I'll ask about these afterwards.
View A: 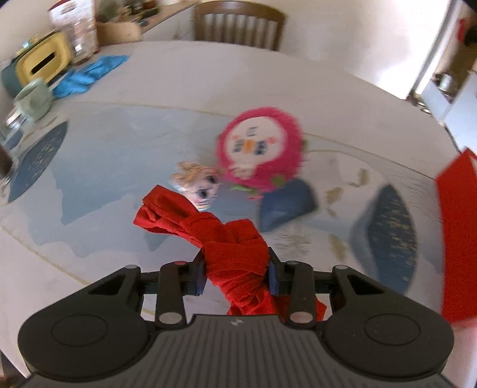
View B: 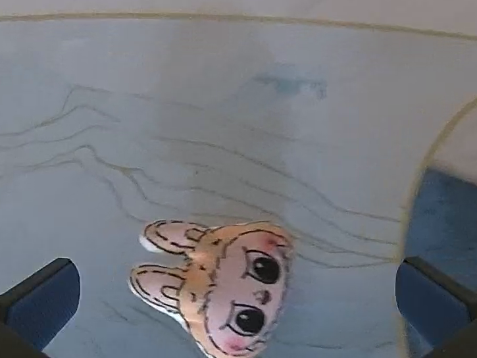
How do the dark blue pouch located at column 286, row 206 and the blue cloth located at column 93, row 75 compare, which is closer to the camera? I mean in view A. dark blue pouch
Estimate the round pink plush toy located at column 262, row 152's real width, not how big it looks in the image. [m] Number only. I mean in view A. 0.096
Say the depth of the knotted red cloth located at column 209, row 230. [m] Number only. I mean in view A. 0.137
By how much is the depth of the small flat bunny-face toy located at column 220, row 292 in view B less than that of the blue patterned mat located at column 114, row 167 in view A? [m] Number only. 0.118
